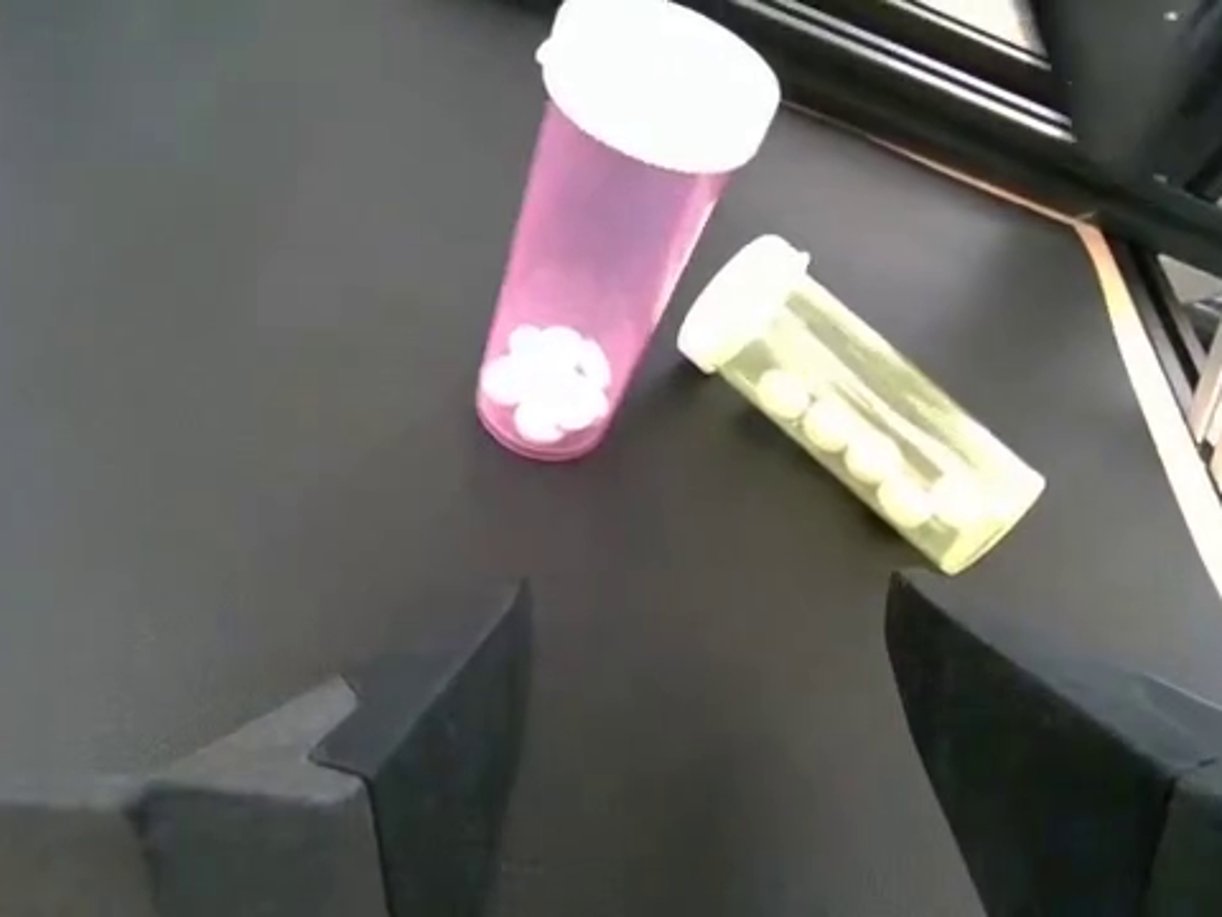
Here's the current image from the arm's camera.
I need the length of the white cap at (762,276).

about 1.0 inches

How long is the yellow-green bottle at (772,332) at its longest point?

about 2.5 inches

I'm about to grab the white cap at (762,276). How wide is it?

about 0.5 inches

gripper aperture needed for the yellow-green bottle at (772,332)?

about 0.9 inches

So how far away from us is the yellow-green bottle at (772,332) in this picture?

about 5.6 inches

